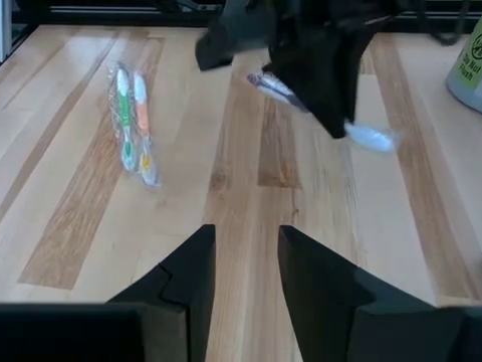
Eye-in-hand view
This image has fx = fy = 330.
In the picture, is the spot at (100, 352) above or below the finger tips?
below
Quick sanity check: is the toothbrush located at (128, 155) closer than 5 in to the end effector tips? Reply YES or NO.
NO
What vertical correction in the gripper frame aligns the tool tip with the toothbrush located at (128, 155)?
down by 1.3 in
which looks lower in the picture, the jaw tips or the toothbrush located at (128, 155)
the jaw tips
